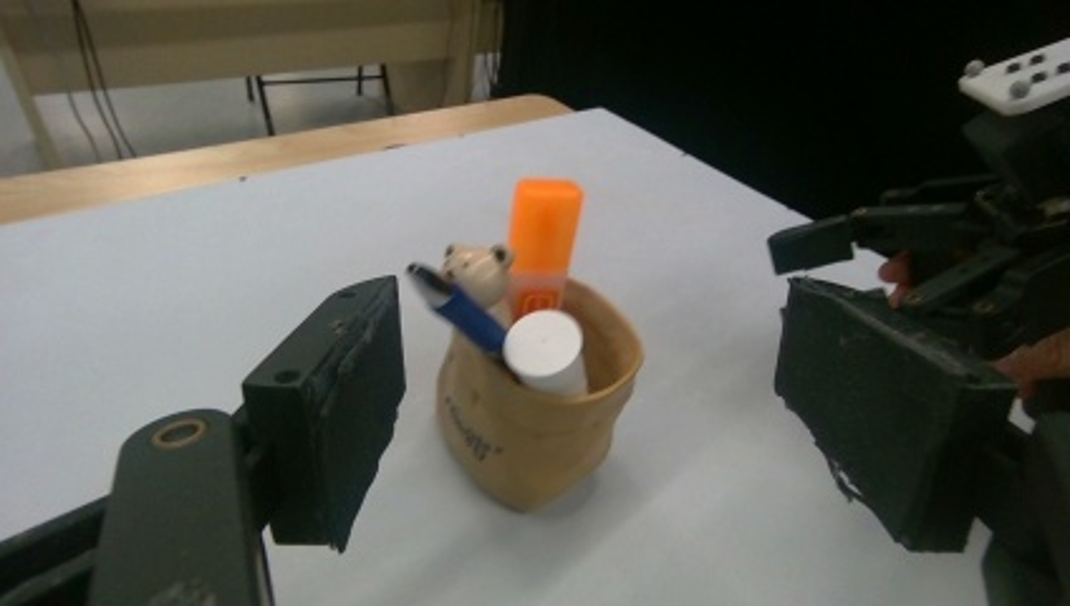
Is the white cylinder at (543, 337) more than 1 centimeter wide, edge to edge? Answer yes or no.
yes

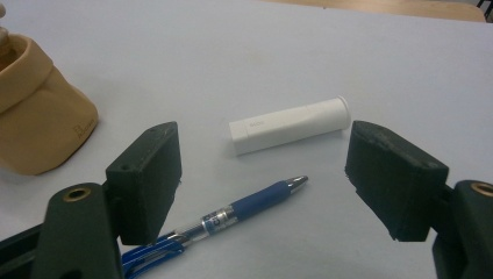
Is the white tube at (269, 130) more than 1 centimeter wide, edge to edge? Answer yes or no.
yes

